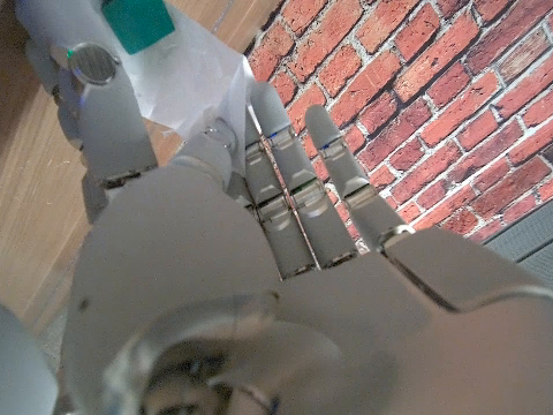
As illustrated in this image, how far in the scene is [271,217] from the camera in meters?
0.122

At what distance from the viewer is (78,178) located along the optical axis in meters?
0.274

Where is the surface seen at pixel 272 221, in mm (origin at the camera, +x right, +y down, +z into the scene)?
(-2, 6, 120)

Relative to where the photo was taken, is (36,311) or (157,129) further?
(36,311)

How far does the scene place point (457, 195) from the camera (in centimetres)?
72.3

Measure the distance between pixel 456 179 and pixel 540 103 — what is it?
21.9 centimetres

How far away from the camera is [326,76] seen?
596mm

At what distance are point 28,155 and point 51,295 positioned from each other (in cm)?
50.9

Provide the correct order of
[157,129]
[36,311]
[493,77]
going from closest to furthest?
[157,129]
[36,311]
[493,77]

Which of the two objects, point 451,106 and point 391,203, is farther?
point 391,203

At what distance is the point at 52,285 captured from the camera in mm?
481

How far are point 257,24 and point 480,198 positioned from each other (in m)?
0.712

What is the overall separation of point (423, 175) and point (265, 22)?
20.50 inches

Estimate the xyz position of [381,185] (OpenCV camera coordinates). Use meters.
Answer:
(0.285, -0.055, 0.703)

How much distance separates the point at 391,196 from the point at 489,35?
370mm

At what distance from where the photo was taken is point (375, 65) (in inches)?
23.03

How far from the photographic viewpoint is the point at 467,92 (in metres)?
0.605

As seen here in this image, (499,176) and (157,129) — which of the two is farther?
(499,176)

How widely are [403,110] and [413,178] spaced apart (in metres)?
0.170

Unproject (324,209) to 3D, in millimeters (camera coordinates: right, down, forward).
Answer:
(21, 1, 116)

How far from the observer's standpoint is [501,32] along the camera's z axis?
558 millimetres

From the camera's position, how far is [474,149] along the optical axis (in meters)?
0.663

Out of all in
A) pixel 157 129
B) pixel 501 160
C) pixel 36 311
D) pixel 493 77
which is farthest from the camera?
pixel 501 160
